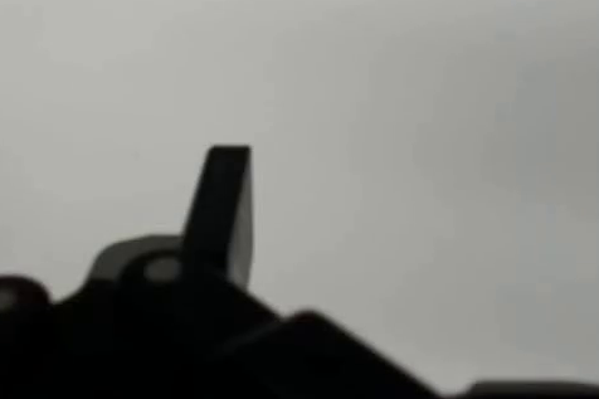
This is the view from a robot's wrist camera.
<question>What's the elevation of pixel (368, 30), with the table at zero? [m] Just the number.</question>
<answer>0.000</answer>
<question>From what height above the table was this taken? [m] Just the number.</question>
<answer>0.615</answer>
